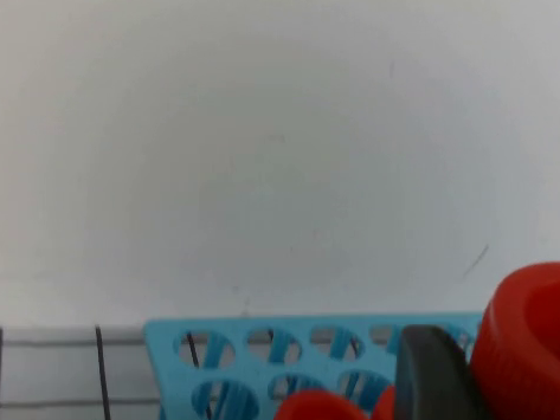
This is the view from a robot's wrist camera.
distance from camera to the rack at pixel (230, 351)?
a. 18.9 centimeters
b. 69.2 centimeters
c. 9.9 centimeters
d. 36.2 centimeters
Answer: d.
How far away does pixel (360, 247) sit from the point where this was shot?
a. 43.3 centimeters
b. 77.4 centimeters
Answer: a.
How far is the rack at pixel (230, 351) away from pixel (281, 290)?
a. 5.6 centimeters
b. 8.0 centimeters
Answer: b.
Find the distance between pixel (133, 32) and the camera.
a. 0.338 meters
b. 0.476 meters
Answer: a.
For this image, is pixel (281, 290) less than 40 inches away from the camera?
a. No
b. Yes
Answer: b.
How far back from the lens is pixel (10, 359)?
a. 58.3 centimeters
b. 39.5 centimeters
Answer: b.
